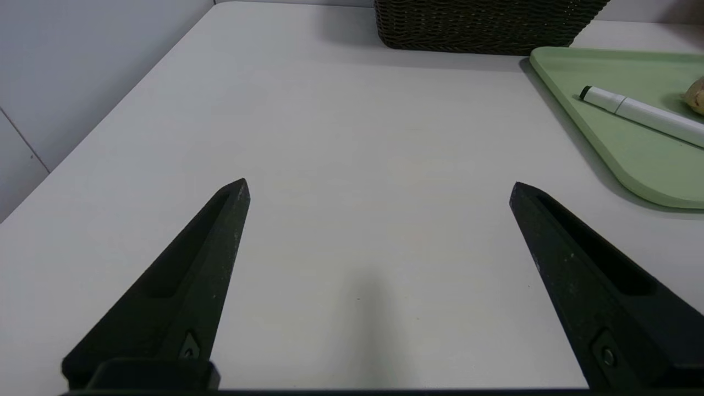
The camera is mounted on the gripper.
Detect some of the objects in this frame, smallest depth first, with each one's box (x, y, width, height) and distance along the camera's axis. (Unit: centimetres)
1. green tray: [530, 47, 174, 161]; 27.8 cm
2. white marker: [580, 86, 124, 61]; 30.7 cm
3. black wicker basket: [375, 0, 234, 55]; 40.8 cm

